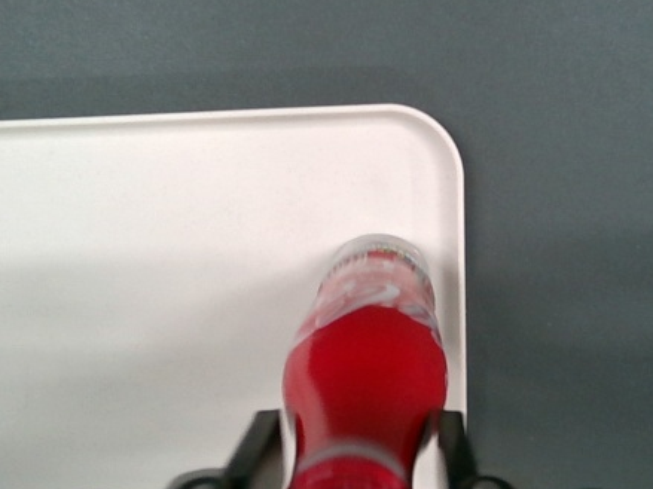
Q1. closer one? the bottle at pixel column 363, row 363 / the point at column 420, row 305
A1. bottle at pixel column 363, row 363

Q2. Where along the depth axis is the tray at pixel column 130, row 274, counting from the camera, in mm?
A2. 297

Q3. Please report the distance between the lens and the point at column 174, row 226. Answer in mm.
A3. 290

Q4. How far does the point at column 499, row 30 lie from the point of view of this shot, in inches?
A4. 10.2

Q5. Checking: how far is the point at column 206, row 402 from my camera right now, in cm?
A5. 30.8

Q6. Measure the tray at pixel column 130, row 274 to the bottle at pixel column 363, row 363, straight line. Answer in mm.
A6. 180

